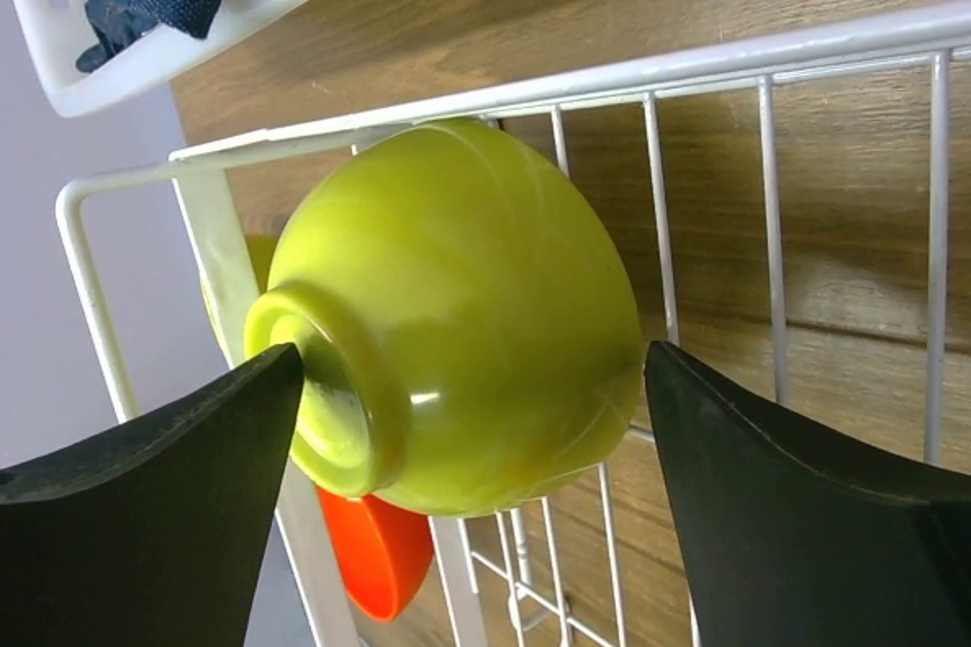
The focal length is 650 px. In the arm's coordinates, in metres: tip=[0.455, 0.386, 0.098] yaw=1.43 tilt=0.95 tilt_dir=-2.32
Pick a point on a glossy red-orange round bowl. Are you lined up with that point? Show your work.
Glossy red-orange round bowl: pixel (383, 541)
Spot straight below the gripper: (472, 360)
Gap right in the image ≈ -0.108 m
Gap up in the image ≈ -0.154 m
Image right, in the arm's axes = (cos(yaw), sin(yaw)) = (cos(1.43), sin(1.43)) = (0.140, 0.990)
Image up, in the arm's axes = (-sin(yaw), cos(yaw)) = (-0.990, 0.140)
Move = gap right * image right + gap up * image up = -0.108 * (0.140, 0.990) + (-0.154) * (-0.990, 0.140) = (0.137, -0.128) m
Target = tip + move = (0.455, 0.386) + (0.137, -0.128) = (0.592, 0.258) m
Distance to move = sqrt(0.137^2 + (-0.128)^2) = 0.187 m
Lined up (within 0.02 m)? 0.187 >= 0.02, so no
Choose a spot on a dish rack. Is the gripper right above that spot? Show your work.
Dish rack: pixel (965, 30)
Spot straight below the gripper: (472, 360)
Gap right in the image ≈ 0.076 m
Gap up in the image ≈ 0.071 m
Image right, in the arm's axes = (cos(yaw), sin(yaw)) = (cos(1.43), sin(1.43)) = (0.140, 0.990)
Image up, in the arm's axes = (-sin(yaw), cos(yaw)) = (-0.990, 0.140)
Move = gap right * image right + gap up * image up = 0.076 * (0.140, 0.990) + 0.071 * (-0.990, 0.140) = (-0.060, 0.085) m
Target = tip + move = (0.455, 0.386) + (-0.060, 0.085) = (0.395, 0.471) m
Distance to move = sqrt((-0.060)^2 + 0.085^2) = 0.104 m
Lined up (within 0.02 m)? 0.104 >= 0.02, so no
